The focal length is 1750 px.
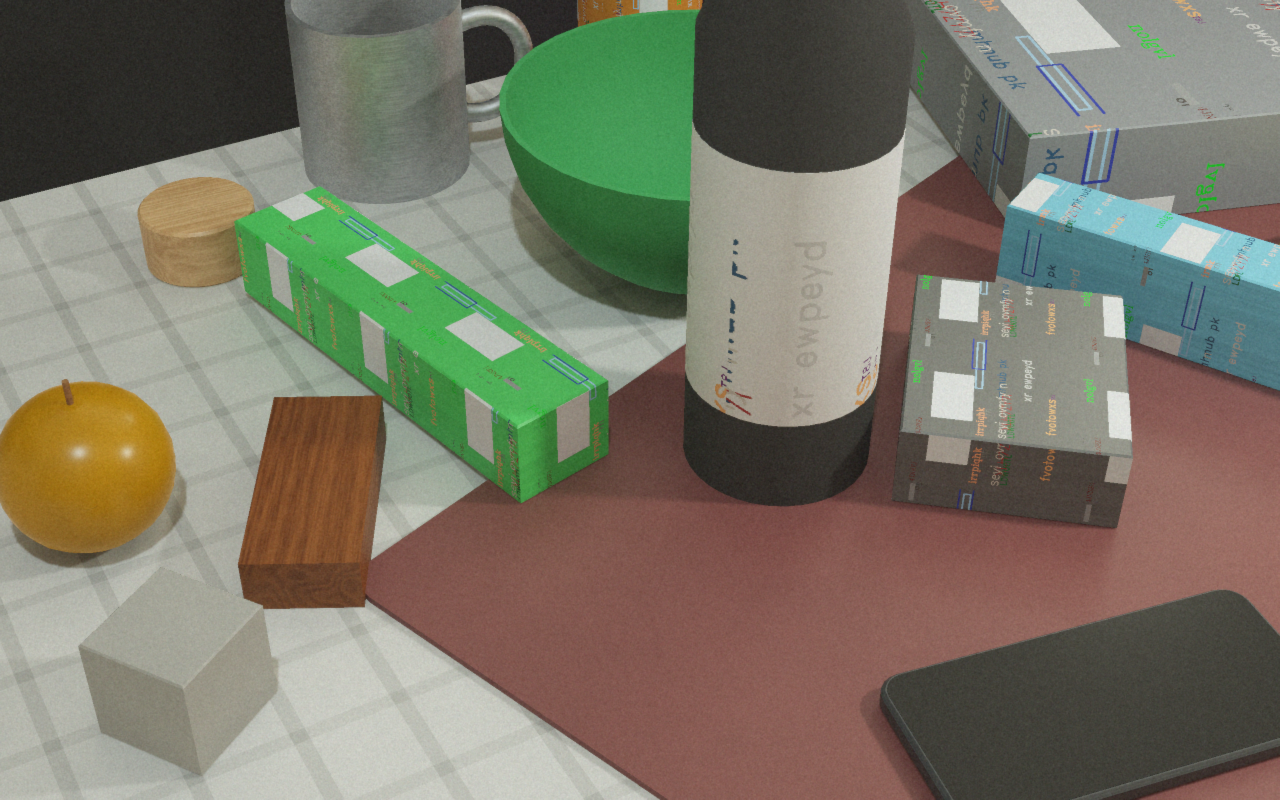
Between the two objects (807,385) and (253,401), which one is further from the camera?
(253,401)

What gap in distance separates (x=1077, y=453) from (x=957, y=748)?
0.138m

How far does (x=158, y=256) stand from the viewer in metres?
0.806

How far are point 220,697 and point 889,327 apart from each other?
1.149 ft

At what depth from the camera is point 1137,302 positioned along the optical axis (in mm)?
766

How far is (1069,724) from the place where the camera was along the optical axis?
0.589m

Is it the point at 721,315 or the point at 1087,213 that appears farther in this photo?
the point at 1087,213

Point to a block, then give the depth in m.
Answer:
(314, 503), 0.658 m

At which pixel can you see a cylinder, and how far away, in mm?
(194,230), 797 mm

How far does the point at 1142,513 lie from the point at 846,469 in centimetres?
11.7

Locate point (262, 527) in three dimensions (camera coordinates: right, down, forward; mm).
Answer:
(-139, 47, 647)

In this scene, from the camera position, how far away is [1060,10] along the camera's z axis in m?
0.927

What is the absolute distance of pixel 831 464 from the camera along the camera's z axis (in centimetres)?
68.2

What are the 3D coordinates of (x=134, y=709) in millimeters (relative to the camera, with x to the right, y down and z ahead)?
(-167, 102, 578)

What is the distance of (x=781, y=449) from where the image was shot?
0.671 meters

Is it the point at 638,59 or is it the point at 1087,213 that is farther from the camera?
the point at 638,59

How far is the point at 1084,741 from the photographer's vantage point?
583 millimetres

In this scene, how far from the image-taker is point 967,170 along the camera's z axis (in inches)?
35.33

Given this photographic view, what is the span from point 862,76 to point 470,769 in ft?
0.868
